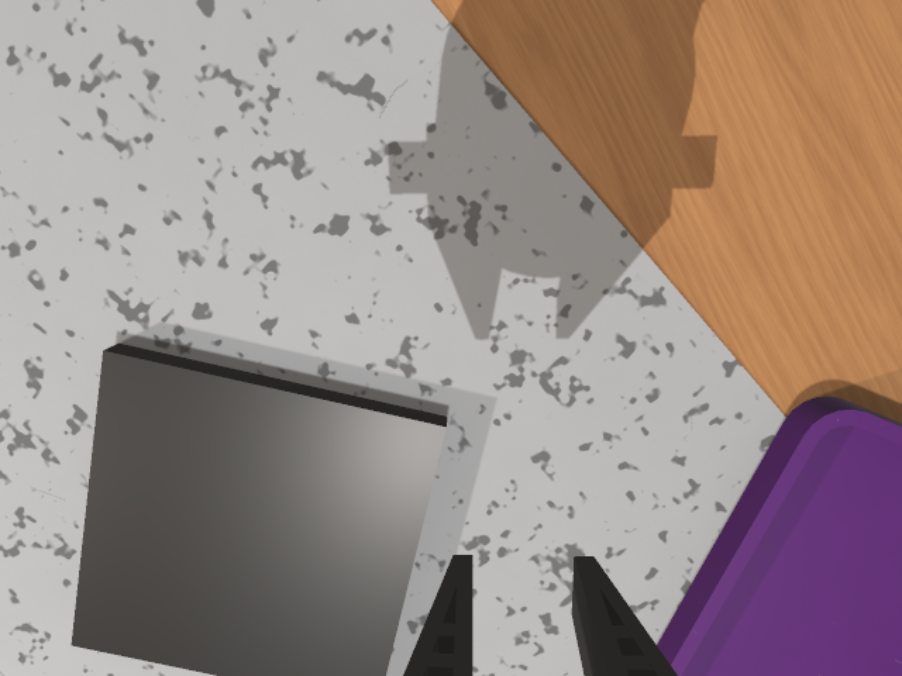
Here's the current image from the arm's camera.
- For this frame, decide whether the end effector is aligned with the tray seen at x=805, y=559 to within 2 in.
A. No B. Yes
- A
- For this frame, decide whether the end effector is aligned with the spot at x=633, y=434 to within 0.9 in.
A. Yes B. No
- B
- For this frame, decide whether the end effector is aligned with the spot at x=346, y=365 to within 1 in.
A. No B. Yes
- A
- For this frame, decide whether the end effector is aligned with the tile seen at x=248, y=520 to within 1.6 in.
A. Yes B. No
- B
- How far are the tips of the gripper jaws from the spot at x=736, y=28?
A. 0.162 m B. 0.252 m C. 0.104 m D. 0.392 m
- A
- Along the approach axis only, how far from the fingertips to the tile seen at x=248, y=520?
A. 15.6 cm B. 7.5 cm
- B
